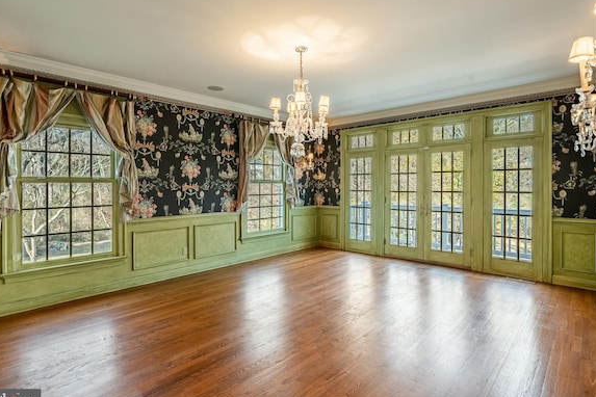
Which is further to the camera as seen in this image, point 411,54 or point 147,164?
point 147,164

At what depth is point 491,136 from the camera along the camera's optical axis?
5371mm

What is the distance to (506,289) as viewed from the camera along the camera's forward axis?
181 inches

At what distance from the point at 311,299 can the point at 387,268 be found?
6.54ft

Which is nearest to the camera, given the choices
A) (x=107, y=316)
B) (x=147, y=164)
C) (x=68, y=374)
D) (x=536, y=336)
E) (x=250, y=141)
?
(x=68, y=374)

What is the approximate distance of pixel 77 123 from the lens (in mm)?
4349

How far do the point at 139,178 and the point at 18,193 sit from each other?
1.38 metres

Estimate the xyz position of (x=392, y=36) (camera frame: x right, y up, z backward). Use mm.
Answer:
(924, 1580, -3276)

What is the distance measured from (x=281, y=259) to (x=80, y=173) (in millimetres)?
3549

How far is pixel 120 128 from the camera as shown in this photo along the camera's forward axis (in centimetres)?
458

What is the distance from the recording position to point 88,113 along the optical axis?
433 centimetres

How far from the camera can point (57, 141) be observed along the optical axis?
427 cm

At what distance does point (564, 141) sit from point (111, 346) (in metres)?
6.03

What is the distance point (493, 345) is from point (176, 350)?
2.77 m

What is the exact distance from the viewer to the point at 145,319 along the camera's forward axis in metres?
3.67

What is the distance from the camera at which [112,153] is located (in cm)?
473

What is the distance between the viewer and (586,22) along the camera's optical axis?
2975mm

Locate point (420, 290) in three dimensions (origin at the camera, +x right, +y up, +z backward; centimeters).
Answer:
(163, -122, -454)

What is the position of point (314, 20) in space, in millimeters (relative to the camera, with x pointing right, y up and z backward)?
(147, 1570, -2957)

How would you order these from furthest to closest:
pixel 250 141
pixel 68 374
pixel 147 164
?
pixel 250 141, pixel 147 164, pixel 68 374

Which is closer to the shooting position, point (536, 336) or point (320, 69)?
point (536, 336)

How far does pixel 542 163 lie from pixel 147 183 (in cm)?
576

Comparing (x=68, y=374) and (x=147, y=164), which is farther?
(x=147, y=164)
